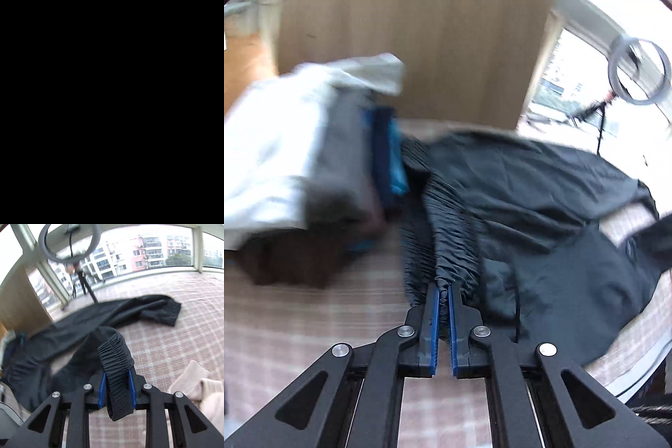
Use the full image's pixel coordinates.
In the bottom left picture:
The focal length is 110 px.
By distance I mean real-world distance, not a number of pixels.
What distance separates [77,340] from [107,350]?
0.301m

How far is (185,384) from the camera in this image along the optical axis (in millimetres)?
184

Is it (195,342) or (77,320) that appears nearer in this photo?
(195,342)

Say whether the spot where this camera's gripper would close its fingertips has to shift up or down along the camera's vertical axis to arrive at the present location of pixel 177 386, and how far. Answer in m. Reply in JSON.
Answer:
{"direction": "down", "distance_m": 0.079}

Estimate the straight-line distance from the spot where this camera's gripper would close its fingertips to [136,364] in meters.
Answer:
0.164

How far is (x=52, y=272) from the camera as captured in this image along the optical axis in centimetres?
47.7

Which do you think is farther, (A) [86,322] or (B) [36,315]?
(B) [36,315]

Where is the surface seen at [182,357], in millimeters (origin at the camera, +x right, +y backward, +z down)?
(188, -235, 58)

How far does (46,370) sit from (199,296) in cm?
72.8

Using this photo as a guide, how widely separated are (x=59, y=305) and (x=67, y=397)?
28.94 inches

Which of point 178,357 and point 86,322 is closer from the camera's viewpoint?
point 178,357

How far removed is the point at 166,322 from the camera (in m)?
0.312

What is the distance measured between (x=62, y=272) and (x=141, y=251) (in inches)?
18.86

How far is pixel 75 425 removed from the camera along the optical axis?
39 millimetres

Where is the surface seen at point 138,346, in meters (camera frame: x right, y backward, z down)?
(0.079, -0.304, 0.031)

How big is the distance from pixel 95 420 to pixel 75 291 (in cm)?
69.2

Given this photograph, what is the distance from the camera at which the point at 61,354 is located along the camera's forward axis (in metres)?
0.402

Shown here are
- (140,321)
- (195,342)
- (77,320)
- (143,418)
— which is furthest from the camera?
(77,320)

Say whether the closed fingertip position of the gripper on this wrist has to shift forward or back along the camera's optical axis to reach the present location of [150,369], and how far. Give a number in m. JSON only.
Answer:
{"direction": "forward", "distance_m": 0.127}

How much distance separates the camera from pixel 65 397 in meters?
0.066

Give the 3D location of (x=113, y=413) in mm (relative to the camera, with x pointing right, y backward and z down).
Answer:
(1, -104, 94)

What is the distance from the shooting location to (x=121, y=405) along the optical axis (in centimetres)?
10.3

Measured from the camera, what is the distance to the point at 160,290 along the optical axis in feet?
1.349

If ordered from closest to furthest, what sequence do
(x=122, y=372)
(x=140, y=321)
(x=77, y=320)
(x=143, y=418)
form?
1. (x=122, y=372)
2. (x=143, y=418)
3. (x=140, y=321)
4. (x=77, y=320)

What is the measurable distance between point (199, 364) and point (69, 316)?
0.559 metres

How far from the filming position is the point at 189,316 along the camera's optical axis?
29.0cm

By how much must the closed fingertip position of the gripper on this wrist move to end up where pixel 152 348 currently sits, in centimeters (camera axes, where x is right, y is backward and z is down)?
(10.7, -15.6, -0.3)
